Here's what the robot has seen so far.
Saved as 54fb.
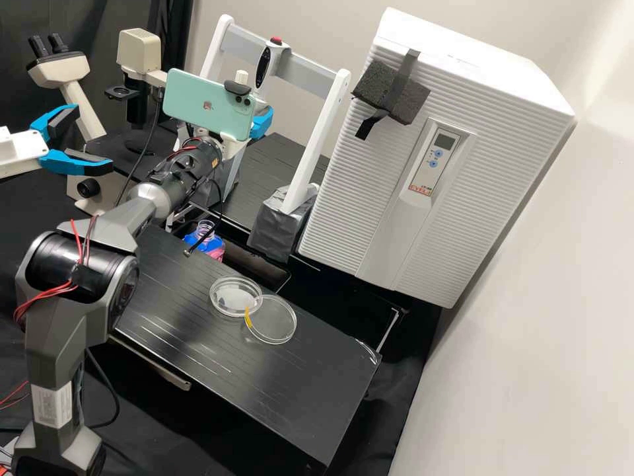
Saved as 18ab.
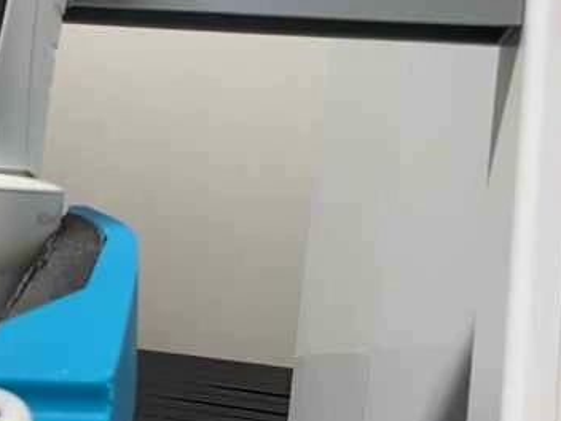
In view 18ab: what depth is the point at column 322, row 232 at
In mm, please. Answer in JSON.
{"result_mm": 496}

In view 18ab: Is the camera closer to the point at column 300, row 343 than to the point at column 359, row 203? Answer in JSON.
{"result": false}

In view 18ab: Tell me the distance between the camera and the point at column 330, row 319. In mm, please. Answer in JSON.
{"result_mm": 463}

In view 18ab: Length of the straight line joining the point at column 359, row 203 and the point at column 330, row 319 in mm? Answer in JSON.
{"result_mm": 88}

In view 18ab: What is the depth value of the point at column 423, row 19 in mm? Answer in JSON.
{"result_mm": 179}

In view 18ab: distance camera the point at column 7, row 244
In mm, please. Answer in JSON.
{"result_mm": 110}

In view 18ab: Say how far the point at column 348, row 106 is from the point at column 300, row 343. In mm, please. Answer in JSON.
{"result_mm": 193}

